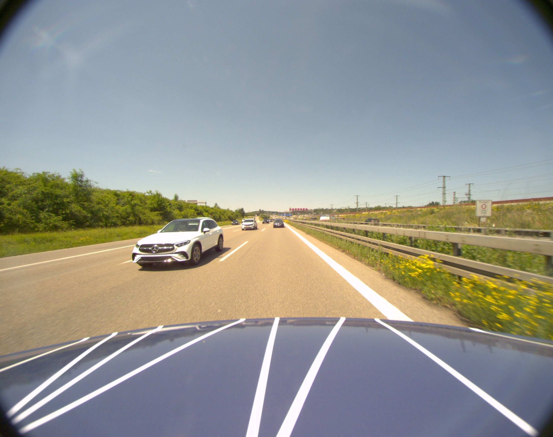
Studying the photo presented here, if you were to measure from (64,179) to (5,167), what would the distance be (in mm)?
6265

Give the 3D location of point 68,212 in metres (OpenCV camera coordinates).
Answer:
(-21.71, -0.85, 20.16)

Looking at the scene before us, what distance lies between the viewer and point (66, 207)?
2056 centimetres

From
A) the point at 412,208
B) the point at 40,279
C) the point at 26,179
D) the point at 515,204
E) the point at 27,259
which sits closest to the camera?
the point at 40,279

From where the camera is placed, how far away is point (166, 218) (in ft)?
128

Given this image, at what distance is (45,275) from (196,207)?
50.4 meters

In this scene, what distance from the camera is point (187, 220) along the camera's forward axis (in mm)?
44927

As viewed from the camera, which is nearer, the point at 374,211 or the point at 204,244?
the point at 204,244

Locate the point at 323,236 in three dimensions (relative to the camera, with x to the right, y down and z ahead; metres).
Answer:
(3.35, 1.13, 14.15)

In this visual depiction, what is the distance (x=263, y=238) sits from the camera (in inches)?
625

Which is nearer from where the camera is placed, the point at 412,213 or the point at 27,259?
the point at 27,259

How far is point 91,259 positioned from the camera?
9.09 m

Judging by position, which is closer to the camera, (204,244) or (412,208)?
(204,244)

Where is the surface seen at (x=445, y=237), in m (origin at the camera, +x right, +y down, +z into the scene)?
(4.69, 0.46, 5.43)

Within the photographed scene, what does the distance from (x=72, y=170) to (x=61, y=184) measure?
3619mm

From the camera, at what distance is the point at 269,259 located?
7.81 meters

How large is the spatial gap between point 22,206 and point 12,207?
637 millimetres

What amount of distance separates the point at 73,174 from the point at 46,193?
4235 millimetres

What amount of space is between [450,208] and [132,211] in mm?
53072

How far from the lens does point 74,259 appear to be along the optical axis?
30.8 feet

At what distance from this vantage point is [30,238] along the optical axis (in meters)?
14.6

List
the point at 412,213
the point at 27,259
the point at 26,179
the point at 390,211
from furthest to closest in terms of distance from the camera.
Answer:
the point at 390,211 → the point at 412,213 → the point at 26,179 → the point at 27,259

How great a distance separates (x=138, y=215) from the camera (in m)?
28.5
